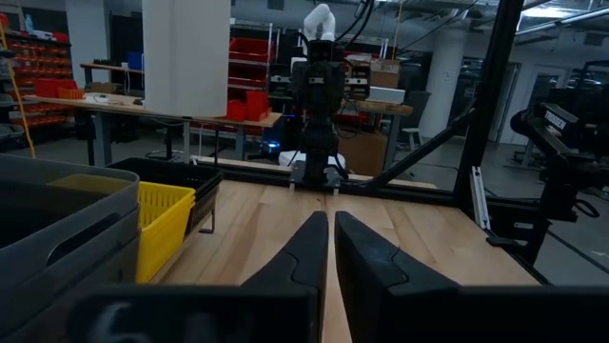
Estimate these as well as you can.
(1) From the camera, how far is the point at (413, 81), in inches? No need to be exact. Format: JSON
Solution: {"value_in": 187}
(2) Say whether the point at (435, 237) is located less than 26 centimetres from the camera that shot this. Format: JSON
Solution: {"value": false}
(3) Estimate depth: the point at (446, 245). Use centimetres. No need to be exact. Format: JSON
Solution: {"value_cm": 58}
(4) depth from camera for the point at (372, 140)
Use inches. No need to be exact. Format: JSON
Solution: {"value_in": 100}
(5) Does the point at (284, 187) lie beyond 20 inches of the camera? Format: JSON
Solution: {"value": true}
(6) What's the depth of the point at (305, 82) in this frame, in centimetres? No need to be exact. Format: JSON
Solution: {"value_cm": 56}
